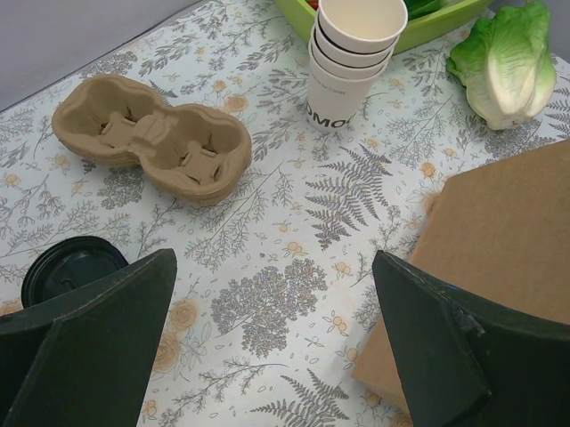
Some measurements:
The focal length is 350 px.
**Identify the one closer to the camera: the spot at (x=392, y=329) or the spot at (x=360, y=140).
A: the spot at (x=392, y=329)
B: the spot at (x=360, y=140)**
A

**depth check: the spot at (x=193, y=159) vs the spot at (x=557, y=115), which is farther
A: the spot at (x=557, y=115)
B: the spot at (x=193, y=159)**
A

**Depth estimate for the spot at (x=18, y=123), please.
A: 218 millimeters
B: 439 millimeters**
B

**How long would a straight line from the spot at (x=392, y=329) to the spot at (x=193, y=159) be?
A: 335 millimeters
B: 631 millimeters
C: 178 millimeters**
A

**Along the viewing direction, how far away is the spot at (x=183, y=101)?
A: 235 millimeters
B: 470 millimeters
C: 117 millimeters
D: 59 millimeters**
B

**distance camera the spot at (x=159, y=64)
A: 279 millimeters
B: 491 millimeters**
B

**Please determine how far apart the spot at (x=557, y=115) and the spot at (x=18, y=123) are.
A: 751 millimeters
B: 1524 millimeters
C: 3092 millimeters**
A

